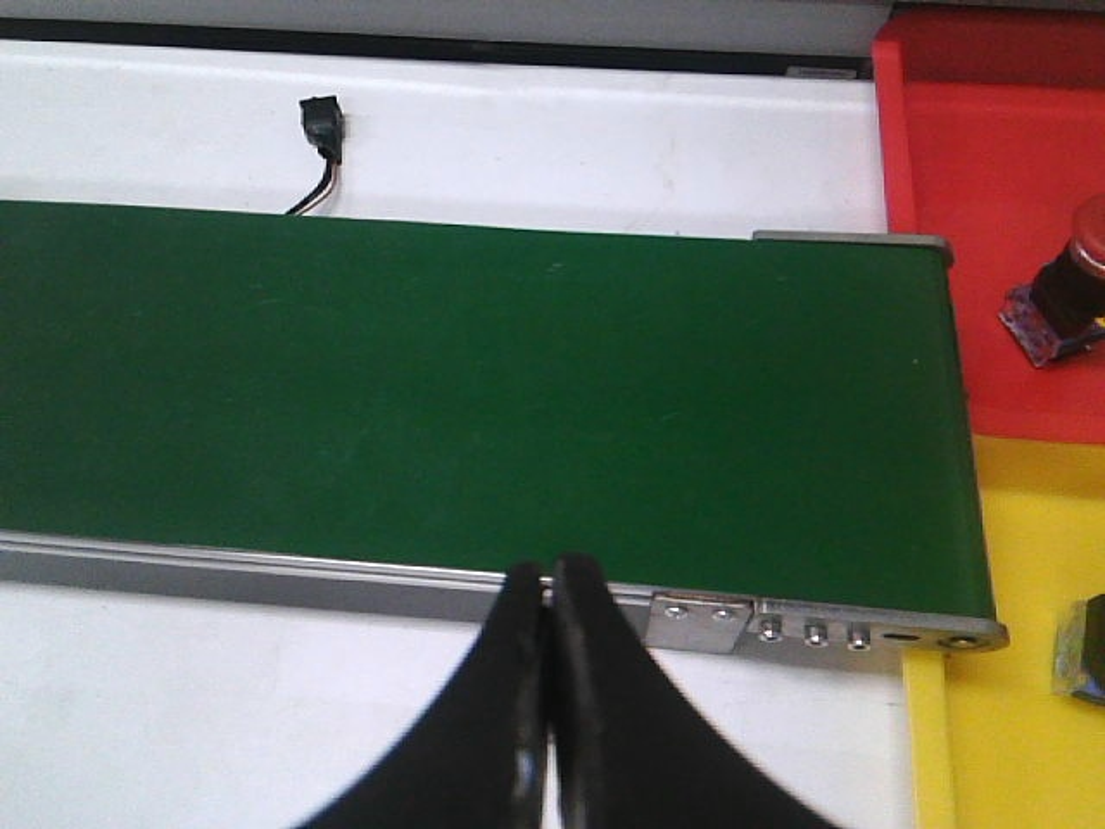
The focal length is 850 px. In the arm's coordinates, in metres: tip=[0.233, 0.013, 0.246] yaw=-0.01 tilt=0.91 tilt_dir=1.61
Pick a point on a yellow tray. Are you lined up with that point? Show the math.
Yellow tray: at (1007, 752)
Going straight down, the gripper lands at: (604, 786)
Error right in the image: about 0.146 m
Error up in the image: about 0.017 m
Image right, in the arm's axes = (cos(yaw), sin(yaw)) = (cos(-0.01), sin(-0.01)) = (1.000, -0.010)
Image up, in the arm's axes = (-sin(yaw), cos(yaw)) = (0.010, 1.000)
Move = error right * image right + error up * image up = 0.146 * (1.000, -0.010) + 0.017 * (0.010, 1.000) = (0.146, 0.016) m
Goal = tip + move = (0.233, 0.013) + (0.146, 0.016) = (0.379, 0.029) m
Distance to move = sqrt(0.146^2 + 0.016^2) = 0.147 m
Lined up (within 0.02 m)? 0.147 >= 0.02, so no
